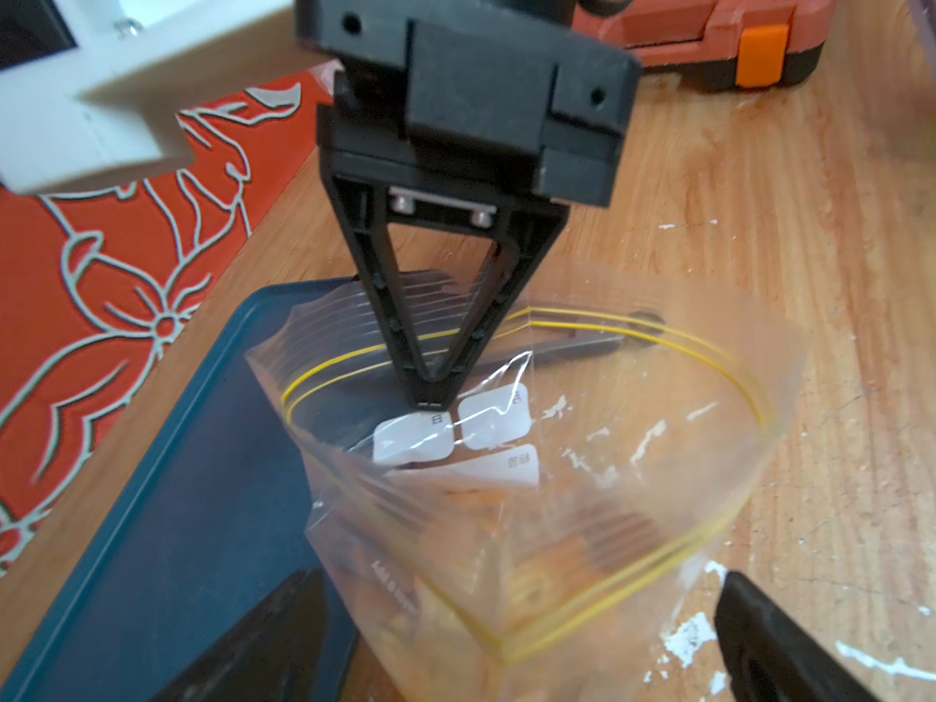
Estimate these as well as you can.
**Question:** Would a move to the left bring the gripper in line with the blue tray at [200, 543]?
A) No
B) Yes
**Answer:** B) Yes

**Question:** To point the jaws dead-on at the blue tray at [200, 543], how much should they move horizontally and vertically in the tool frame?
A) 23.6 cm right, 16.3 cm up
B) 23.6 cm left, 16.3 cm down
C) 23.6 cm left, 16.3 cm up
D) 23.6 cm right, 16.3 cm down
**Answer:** B) 23.6 cm left, 16.3 cm down

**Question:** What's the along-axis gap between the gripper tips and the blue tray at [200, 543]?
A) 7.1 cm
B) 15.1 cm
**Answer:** B) 15.1 cm

